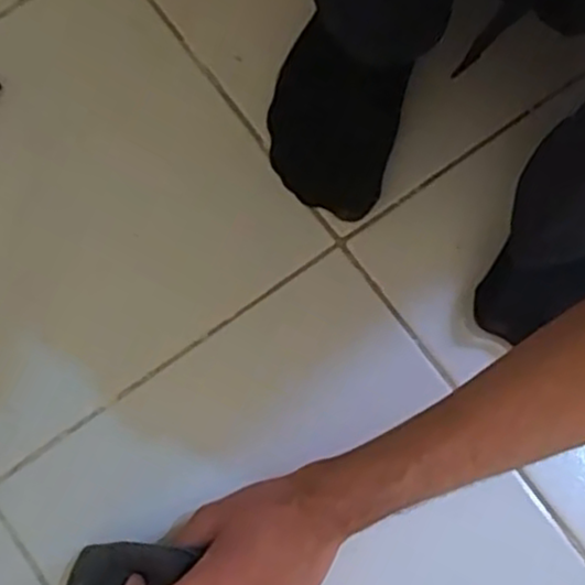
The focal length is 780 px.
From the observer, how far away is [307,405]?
53.7cm

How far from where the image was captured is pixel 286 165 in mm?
571

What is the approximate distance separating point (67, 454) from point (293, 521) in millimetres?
165

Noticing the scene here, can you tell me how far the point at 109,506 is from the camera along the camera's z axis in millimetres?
508

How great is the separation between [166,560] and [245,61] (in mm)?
365

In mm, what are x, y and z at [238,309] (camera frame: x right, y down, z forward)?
(-38, 14, 554)

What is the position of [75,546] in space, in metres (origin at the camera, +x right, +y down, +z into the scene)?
(-0.144, 0.170, 0.502)

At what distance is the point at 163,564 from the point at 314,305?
0.672 ft

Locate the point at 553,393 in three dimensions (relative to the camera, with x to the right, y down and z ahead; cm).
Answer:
(13.0, 5.1, 38.1)

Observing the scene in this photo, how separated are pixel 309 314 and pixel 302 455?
0.328 feet

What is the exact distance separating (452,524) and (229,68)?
0.368 m

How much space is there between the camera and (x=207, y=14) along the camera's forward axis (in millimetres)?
616

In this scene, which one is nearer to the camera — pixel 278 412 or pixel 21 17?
pixel 278 412

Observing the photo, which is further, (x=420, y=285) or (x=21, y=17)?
(x=21, y=17)

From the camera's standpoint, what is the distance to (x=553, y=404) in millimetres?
380

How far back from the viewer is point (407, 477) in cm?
42.9

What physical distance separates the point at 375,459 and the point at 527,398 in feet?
0.336

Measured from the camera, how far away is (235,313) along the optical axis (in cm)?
55.3

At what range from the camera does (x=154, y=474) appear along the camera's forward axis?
516 mm

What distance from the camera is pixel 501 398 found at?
1.318 ft
